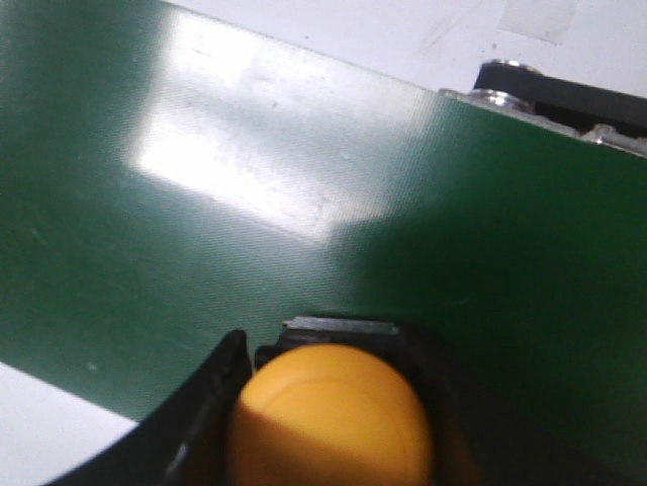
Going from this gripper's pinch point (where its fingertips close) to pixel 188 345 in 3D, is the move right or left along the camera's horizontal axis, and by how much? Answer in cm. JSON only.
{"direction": "left", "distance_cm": 5.1}

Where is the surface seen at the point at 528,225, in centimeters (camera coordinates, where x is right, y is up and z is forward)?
(6.9, 0.2, 16.5)

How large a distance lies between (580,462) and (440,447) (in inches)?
0.94

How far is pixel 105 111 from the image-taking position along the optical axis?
184mm

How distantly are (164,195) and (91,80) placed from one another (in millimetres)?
51

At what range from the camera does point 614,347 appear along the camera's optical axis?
162mm

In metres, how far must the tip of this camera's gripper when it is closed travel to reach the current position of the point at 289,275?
0.063

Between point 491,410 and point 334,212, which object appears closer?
point 491,410

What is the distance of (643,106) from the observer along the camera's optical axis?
6.68 inches

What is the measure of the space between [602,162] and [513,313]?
0.185 ft

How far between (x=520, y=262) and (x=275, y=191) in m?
0.086

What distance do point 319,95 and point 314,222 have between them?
4.4cm

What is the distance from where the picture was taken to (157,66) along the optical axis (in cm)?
18.1

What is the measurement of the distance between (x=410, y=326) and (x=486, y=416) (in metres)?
0.037

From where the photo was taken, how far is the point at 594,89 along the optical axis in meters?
0.177

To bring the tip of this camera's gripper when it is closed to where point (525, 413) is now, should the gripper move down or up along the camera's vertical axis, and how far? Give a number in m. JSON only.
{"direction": "down", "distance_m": 0.028}

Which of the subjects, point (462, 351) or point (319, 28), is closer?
point (462, 351)

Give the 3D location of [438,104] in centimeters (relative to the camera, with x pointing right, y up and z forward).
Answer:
(4.0, 4.2, 16.8)

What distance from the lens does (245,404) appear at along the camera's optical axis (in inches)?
3.49

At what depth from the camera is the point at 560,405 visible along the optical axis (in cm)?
16.4

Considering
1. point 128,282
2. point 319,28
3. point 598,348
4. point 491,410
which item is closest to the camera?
point 491,410

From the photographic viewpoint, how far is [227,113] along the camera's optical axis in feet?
0.584

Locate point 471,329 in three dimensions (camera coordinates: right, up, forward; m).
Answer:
(0.051, -0.033, 0.168)

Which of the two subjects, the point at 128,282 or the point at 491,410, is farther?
the point at 128,282

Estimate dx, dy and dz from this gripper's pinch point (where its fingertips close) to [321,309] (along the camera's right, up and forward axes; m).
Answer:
(-0.002, 0.005, 0.058)

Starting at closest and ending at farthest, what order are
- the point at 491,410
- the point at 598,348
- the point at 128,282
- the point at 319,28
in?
the point at 491,410
the point at 598,348
the point at 128,282
the point at 319,28

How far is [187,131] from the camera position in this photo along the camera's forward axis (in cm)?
18.0
